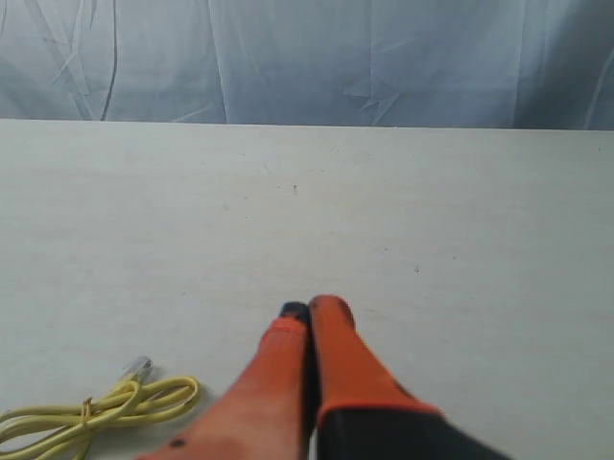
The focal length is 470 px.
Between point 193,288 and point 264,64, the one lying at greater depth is point 264,64.
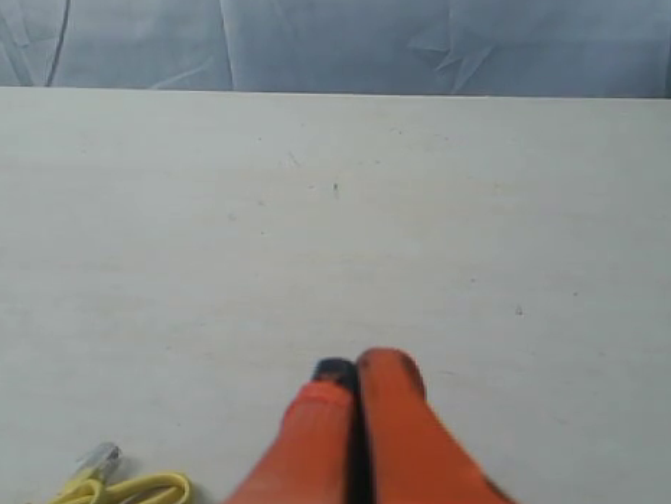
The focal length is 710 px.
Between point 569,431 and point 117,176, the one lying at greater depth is point 117,176.
